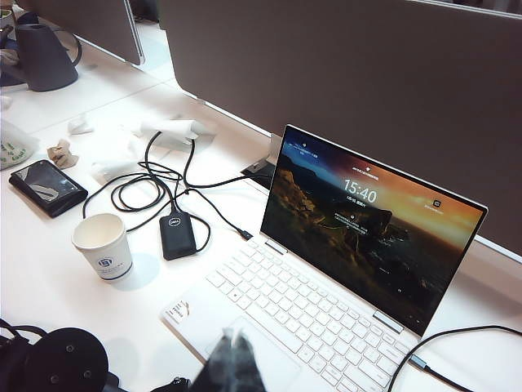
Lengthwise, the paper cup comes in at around 111 millimetres.
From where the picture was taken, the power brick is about 634 millimetres away.
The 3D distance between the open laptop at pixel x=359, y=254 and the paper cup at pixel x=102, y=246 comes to 364 millimetres.
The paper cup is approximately 68 millimetres in width.
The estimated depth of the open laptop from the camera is 530 millimetres.
